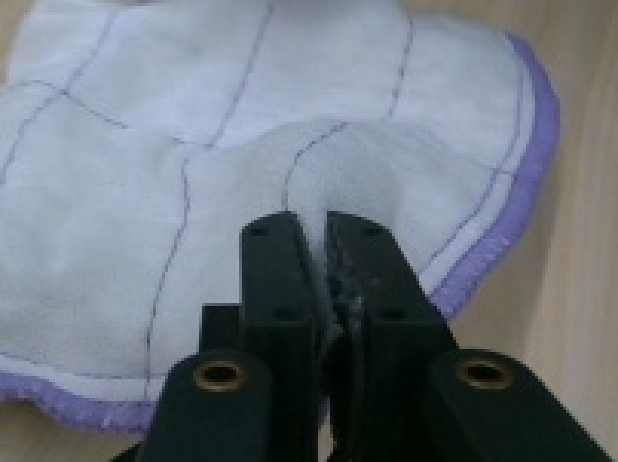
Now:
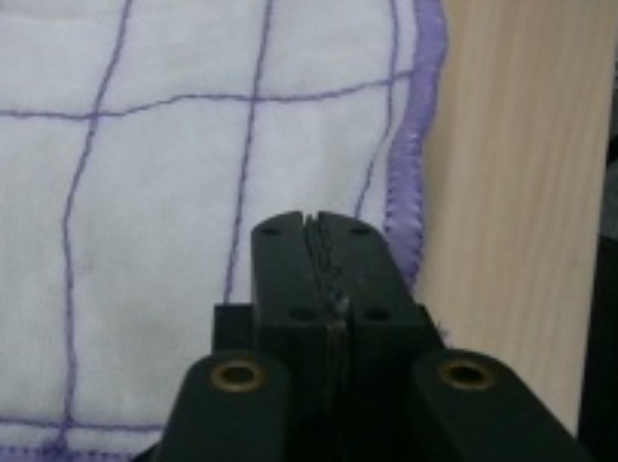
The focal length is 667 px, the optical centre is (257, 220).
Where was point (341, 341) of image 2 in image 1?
on the gripper
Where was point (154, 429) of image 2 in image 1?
out of view
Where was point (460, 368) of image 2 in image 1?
on the gripper
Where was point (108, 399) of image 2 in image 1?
out of view
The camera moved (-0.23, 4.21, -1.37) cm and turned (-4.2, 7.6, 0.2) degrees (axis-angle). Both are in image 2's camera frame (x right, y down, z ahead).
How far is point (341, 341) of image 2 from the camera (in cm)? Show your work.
Same point in image 1: it moves with the camera, so can't triangulate
Estimated depth: about 8.0 cm
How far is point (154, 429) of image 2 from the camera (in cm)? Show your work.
Same point in image 1: out of view, so can't triangulate
Estimated depth: about 13.6 cm
